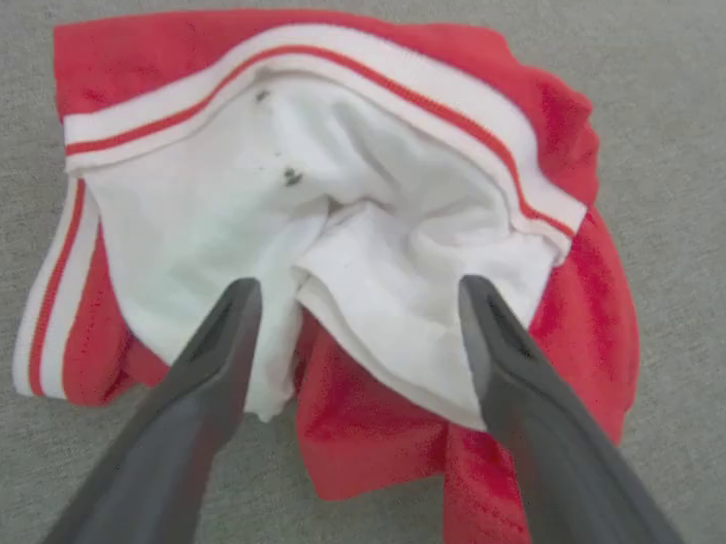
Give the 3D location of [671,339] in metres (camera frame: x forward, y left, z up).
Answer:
(0.205, -0.123, -0.027)

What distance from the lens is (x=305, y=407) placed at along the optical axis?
0.417 ft

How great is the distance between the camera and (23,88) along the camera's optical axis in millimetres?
183

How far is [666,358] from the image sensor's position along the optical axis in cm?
20.1

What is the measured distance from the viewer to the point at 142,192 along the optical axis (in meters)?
0.114

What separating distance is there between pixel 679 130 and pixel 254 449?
247 millimetres

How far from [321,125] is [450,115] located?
28 mm

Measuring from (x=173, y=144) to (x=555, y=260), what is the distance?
0.098m

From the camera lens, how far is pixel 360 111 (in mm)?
105

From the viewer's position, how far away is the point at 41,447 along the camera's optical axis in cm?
14.1

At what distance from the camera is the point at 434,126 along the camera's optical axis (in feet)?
0.349

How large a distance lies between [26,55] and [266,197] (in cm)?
15.7

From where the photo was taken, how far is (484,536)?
11.8cm

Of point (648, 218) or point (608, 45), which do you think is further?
point (608, 45)

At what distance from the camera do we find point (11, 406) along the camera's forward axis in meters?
0.143

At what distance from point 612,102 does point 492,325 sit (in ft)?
0.687

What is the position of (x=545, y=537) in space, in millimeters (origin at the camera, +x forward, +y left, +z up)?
(68, -24, -35)

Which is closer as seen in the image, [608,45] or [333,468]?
[333,468]

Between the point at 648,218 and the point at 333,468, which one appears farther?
the point at 648,218

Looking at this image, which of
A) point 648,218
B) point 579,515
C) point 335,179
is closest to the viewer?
point 579,515

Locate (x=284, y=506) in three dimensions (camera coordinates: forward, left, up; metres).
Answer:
(0.150, 0.024, -0.070)

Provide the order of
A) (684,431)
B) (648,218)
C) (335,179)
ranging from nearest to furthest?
(335,179), (684,431), (648,218)

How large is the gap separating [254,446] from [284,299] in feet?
0.199
